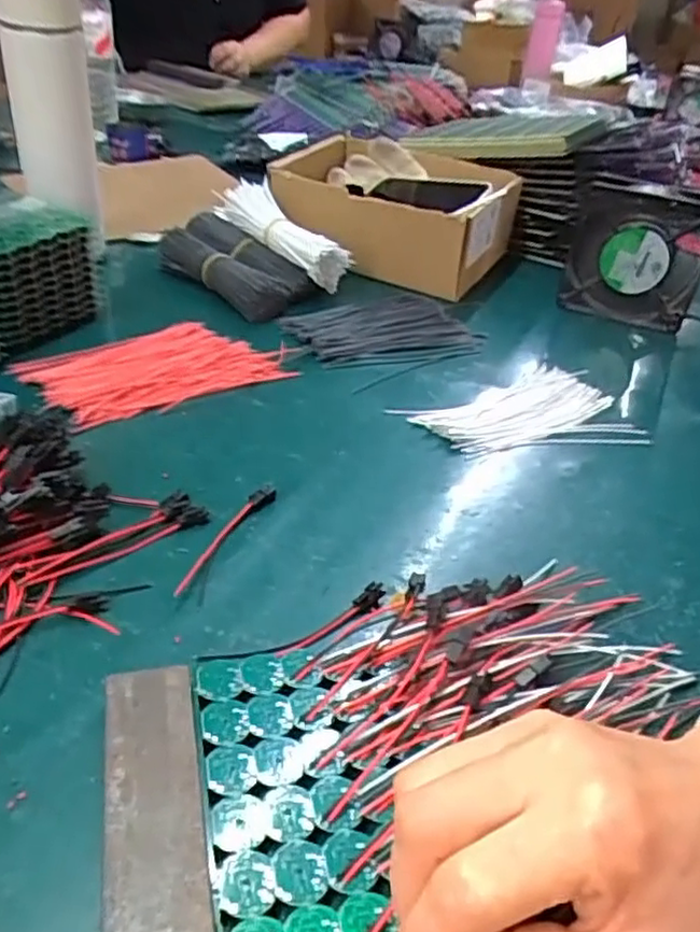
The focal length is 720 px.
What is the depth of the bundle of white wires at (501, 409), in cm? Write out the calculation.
Edge pixels: (387, 414), (614, 398)
Physical size ≈ 16.9 cm
Apparent size = √((614 − 387)² + (414 − 398)²) = 228 px
Depth = focal length × physical size ÷ apparent size = 720 × 16.9 ÷ 228 = 53.4 cm
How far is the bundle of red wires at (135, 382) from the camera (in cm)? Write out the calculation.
Edge pixels: (10, 367), (296, 373)
Physical size ≈ 21.6 cm
Apparent size = √((296 − 10)² + (373 − 367)²) = 286 px
Depth = focal length × physical size ÷ apparent size = 720 × 21.6 ÷ 286 = 54.4 cm
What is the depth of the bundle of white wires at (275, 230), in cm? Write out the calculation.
Edge pixels: (226, 189), (346, 274)
Physical size ≈ 14.5 cm
Apparent size = √((346 − 226)² + (274 − 189)²) = 147 px
Depth = focal length × physical size ÷ apparent size = 720 × 14.5 ÷ 147 = 71.0 cm
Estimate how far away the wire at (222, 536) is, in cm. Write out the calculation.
Edge pixels: (274, 489), (174, 591)
Physical size ≈ 8.0 cm
Apparent size = √((274 − 174)² + (591 − 489)²) = 143 px
Depth = focal length × physical size ÷ apparent size = 720 × 8.0 ÷ 143 = 40.3 cm
